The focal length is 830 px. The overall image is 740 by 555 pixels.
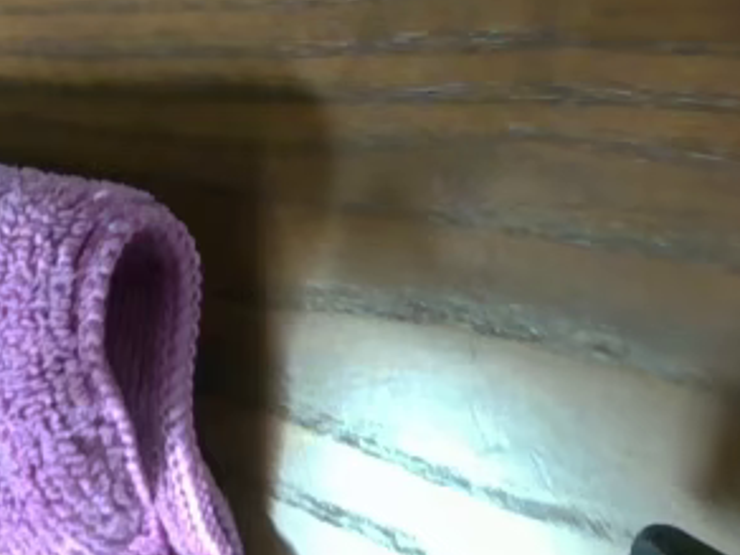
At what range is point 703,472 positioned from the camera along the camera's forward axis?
0.359 ft

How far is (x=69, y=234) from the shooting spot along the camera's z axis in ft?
0.349

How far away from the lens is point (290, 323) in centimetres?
13.1

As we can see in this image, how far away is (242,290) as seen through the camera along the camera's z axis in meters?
0.133

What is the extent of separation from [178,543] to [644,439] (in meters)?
0.075

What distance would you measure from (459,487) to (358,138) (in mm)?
54

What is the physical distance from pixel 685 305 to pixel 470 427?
3.4 centimetres

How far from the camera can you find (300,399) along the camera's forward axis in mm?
133

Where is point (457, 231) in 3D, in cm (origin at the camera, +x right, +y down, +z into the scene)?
(1.2, -0.6, 11.6)

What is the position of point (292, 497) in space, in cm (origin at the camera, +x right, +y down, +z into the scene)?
(-1.3, 3.7, 13.8)

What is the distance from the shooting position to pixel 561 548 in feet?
0.392

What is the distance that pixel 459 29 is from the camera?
0.111 m

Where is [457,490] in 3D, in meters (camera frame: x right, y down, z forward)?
(0.013, 0.032, 0.125)

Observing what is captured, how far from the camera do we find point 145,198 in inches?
4.38

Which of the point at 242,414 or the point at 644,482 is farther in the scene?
the point at 242,414

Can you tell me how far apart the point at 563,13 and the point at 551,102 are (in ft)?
0.035

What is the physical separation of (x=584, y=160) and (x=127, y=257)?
62 millimetres

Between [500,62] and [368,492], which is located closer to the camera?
[500,62]

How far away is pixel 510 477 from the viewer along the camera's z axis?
0.121 m

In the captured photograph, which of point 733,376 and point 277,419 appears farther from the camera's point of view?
point 277,419

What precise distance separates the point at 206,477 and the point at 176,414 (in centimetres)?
1.3
